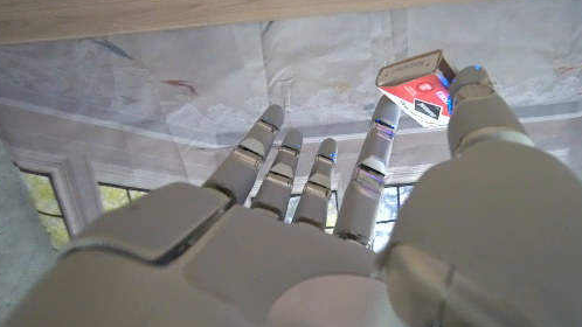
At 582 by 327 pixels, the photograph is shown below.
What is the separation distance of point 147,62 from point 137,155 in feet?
0.508

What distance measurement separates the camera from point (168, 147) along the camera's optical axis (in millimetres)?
506

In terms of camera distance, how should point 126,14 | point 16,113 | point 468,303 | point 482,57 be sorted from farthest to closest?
1. point 16,113
2. point 482,57
3. point 126,14
4. point 468,303

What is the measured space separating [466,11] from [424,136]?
8.81 inches

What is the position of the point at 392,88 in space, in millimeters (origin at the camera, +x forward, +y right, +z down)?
(136, 55, -38)

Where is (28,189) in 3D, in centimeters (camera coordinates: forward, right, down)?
(55.3, -48.4, 4.6)

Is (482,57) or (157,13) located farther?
(482,57)

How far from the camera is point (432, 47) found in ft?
1.485

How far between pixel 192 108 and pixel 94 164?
208 mm

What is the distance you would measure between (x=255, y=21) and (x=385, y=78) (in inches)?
15.19

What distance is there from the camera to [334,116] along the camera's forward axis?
1.566 feet

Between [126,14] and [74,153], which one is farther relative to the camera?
[74,153]

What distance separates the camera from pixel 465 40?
44.8 cm

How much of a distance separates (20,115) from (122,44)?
0.703ft

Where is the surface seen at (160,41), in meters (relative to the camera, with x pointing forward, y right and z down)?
(0.478, -0.218, -0.193)

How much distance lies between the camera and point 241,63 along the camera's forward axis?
477mm

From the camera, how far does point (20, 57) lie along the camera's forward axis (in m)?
0.497

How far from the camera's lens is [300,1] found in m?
0.391

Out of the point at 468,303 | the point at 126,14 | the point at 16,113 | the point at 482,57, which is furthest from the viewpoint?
the point at 16,113

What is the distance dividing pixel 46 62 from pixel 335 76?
491mm

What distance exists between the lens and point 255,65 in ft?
1.565

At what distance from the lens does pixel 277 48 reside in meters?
0.472

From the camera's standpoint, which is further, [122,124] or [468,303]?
[122,124]
